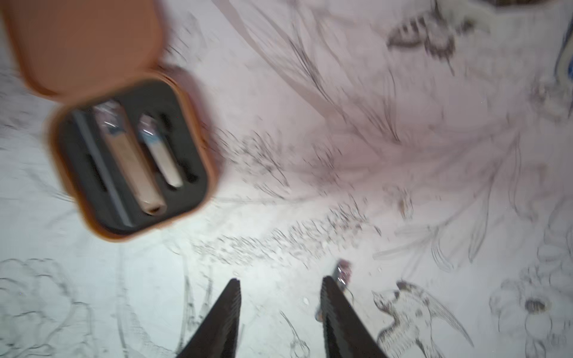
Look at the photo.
Q1. From point [216, 258], how far is point [416, 102] in inches?
A1. 9 in.

Q2. Say whether point [391, 152] is located less than 5 in from the camera that shot this.
A2. No.

Q3. Give me the depth of point [429, 273]. Answer in inches.
A3. 8 in.

